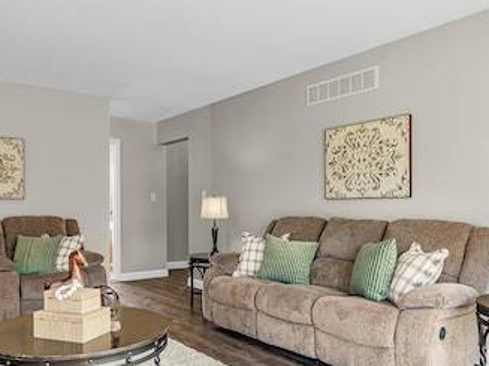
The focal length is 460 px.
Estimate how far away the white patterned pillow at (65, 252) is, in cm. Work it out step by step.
Edge pixels: (73, 235), (65, 271)
Real span ≈ 36.3 cm
Span in pixels = √((73 - 65)² + (271 - 235)²) = 37 px
Distance = focal length · real span / span in pixels = 460 · 36.3 / 37 = 451.3 cm
